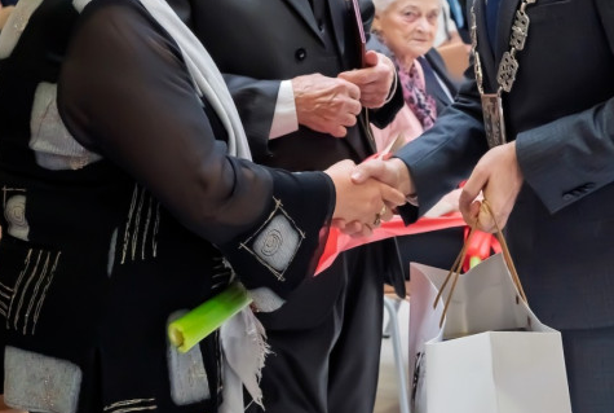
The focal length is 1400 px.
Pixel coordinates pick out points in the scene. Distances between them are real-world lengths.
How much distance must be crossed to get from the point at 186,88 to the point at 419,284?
1.69 feet

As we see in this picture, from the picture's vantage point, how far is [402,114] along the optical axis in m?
4.12

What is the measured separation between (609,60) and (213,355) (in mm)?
757

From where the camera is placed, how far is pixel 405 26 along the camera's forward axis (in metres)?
4.30

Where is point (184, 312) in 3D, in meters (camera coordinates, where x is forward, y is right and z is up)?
(2.06, -0.18, -0.16)

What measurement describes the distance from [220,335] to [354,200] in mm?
325

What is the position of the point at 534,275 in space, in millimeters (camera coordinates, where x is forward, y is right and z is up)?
(2271, 368, -110)

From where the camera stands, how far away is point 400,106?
292cm

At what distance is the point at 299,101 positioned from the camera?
2.55m

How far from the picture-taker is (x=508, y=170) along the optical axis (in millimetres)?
2161

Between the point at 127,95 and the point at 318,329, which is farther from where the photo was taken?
the point at 318,329

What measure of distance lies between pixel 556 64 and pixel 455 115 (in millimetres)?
421

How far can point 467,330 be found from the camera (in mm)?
2155

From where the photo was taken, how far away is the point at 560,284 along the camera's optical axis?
7.28 feet

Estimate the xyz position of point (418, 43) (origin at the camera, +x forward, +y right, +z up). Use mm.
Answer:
(4306, 344, 504)

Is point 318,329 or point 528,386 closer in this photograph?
point 528,386

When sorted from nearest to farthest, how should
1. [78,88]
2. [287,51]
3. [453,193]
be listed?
1. [78,88]
2. [287,51]
3. [453,193]

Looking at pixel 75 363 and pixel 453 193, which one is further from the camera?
pixel 453 193

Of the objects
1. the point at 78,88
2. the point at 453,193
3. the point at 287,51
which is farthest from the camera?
the point at 453,193

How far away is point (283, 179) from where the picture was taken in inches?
84.4

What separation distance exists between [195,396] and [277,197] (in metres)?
0.32

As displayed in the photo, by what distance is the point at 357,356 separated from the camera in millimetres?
2766

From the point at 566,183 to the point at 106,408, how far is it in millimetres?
761
